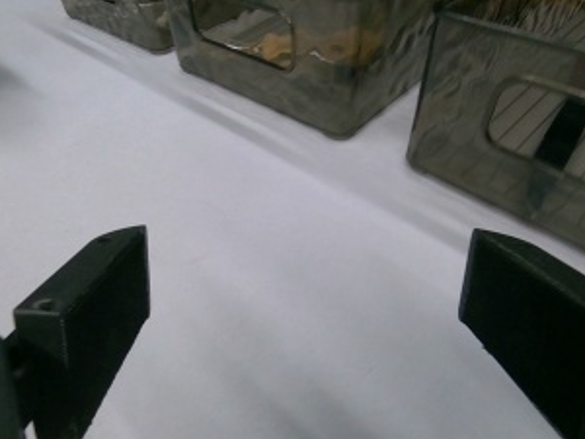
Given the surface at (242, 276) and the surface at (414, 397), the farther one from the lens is the surface at (242, 276).
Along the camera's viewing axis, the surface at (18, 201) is 21.6 cm out.
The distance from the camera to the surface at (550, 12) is 28.3 cm.
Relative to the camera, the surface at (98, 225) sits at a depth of 20.1 cm.
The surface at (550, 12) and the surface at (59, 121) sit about 32.5 cm from each other.
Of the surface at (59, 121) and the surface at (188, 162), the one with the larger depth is the surface at (59, 121).
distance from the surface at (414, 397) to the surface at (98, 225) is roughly 15.7 cm
